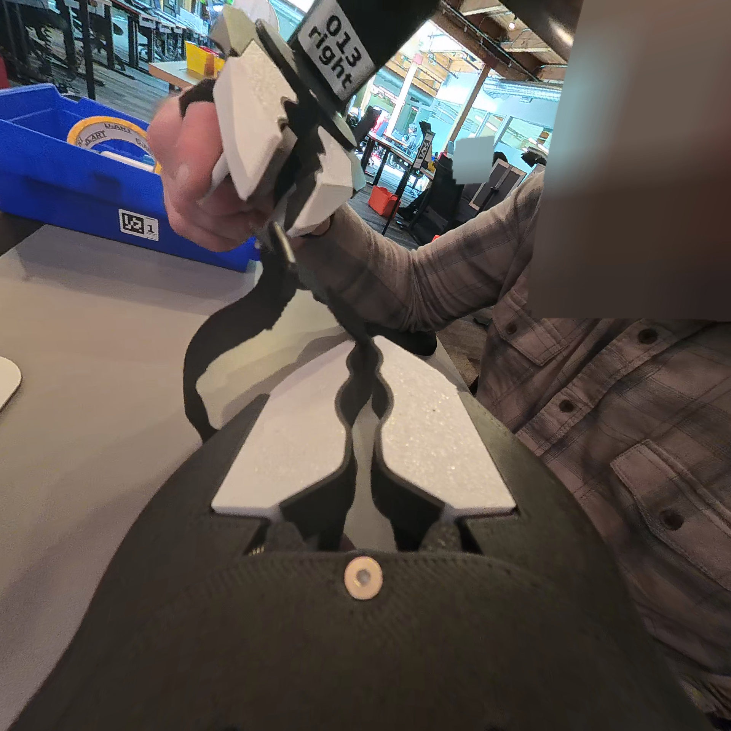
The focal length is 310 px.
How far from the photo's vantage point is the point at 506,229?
1.158 feet

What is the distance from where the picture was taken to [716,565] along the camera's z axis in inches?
7.74

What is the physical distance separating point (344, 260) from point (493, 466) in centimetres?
30.9

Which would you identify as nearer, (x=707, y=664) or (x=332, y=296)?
(x=332, y=296)

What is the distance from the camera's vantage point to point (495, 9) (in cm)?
491.3

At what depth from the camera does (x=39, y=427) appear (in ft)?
0.70

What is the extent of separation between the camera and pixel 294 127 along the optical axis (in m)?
0.17

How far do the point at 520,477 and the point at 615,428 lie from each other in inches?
10.81

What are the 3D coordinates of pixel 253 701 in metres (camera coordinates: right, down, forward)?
(-0.014, 0.041, 0.038)

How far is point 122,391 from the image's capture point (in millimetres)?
256

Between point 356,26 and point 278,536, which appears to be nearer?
point 278,536

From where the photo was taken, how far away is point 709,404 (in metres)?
0.22

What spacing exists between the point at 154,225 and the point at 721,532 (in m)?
0.60

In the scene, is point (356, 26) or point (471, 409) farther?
point (356, 26)

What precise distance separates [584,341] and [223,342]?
37.0 cm

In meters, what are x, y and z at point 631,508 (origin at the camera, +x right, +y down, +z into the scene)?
(0.215, 0.115, 0.248)

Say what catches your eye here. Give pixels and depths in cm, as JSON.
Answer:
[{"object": "metal buckle", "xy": [285, 246], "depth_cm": 11.3}, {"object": "blue bin", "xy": [59, 182], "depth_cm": 33.7}, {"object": "grey table", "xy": [79, 356], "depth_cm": 26.4}, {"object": "black strap", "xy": [253, 316], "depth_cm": 38.4}]

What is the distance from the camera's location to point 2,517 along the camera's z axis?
0.17 m
